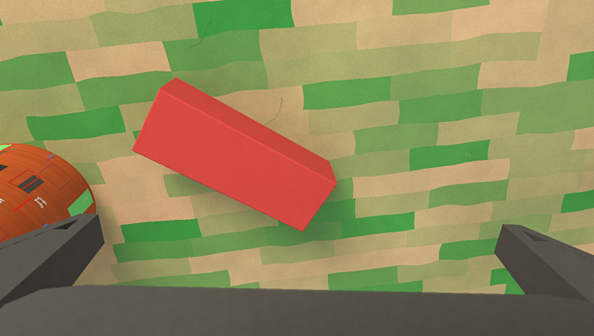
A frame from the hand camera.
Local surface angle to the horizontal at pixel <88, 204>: 89 deg
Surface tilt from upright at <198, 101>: 0 deg
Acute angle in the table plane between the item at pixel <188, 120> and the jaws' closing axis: 30 deg
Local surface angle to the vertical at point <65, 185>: 1 deg
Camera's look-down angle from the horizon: 65 deg
